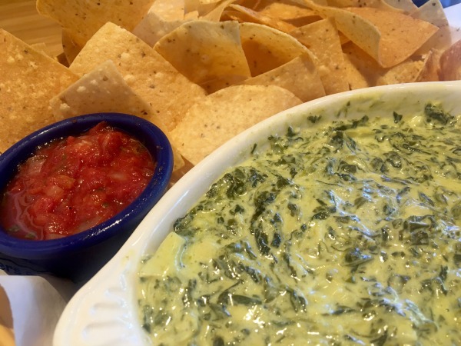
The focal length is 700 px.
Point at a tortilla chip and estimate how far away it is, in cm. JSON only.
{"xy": [140, 71], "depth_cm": 33.7}
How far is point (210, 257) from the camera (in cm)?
25.4
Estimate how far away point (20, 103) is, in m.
0.327
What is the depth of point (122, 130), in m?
0.319
